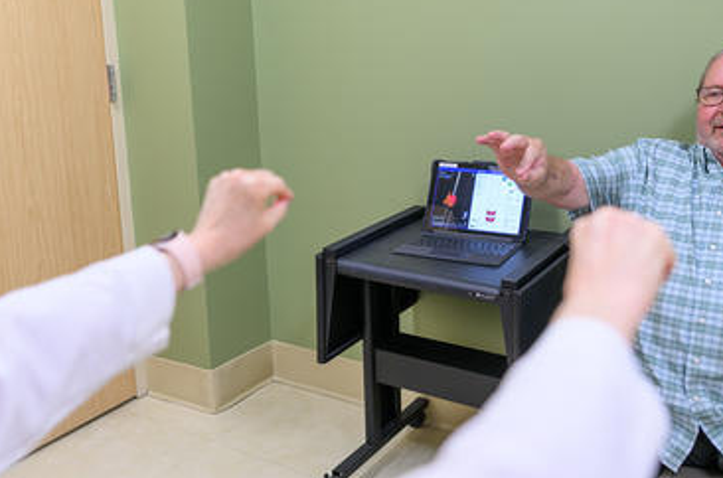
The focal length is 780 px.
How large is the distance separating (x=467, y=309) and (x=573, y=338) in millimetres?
2046

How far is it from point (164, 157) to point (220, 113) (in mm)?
250

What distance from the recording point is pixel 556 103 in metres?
2.31

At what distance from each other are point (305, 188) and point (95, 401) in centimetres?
108

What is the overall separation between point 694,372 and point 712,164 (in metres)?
0.50

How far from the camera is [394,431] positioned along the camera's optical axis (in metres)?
2.59

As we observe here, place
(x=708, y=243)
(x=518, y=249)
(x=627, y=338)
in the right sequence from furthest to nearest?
(x=518, y=249) > (x=708, y=243) > (x=627, y=338)

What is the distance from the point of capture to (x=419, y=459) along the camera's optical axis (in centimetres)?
262

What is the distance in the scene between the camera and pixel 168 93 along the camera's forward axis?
8.70ft

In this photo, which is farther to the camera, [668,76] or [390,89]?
[390,89]

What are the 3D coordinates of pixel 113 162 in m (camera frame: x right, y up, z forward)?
(-0.90, 0.28, 2.78)

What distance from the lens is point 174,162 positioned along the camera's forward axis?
2725 mm

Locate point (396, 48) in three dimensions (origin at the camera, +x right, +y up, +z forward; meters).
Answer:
(0.11, 0.63, 2.53)

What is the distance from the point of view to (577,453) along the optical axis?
545 mm

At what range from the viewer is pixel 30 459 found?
263 centimetres

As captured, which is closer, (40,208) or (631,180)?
(631,180)

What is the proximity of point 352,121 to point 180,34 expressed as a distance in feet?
2.13

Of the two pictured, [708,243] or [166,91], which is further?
[166,91]

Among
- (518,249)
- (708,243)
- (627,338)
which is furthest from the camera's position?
(518,249)

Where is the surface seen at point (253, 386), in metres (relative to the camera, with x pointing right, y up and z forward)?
(-0.42, -0.56, 3.07)

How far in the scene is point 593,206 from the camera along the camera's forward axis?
2063 millimetres

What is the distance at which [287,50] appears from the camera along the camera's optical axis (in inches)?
108

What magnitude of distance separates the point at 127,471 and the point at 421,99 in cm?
153
